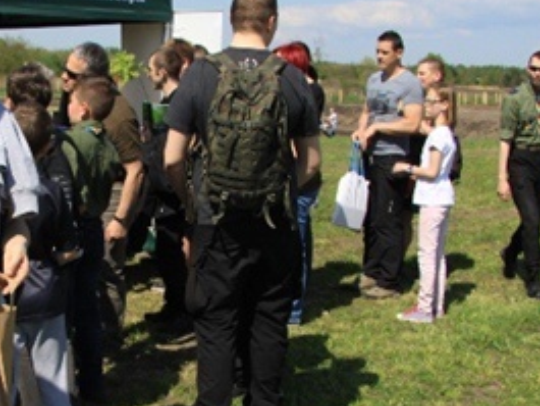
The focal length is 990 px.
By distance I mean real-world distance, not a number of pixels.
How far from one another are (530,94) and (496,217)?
4.62 meters

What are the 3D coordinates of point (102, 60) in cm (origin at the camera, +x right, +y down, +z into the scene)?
(-95, -81, 565)

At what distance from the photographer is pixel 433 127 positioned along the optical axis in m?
7.80

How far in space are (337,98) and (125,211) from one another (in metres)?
34.0

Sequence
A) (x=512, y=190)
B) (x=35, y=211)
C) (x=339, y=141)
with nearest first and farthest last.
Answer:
(x=35, y=211), (x=512, y=190), (x=339, y=141)

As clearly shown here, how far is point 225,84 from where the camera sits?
4387 millimetres

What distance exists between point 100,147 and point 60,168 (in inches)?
19.8

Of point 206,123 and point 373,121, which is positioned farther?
point 373,121

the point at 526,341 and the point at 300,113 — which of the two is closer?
the point at 300,113

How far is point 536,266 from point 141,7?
4217mm

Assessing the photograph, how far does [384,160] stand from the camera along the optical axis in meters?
7.94

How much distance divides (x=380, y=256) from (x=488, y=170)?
1000cm

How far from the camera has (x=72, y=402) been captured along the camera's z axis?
4.52 metres

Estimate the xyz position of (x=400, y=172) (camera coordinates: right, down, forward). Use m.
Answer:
(0.97, -0.22, 7.79)

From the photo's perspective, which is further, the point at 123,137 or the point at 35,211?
the point at 123,137

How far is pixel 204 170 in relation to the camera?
4.45 m

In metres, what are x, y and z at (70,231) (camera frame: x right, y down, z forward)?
(-0.90, 0.13, 4.43)

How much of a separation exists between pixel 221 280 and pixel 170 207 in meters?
2.71

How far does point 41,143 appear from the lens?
4447mm

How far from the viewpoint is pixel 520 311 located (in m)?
7.78

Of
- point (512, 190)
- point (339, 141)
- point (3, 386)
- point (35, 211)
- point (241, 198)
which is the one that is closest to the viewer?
point (3, 386)

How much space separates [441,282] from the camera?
24.4ft

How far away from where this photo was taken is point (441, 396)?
5748mm
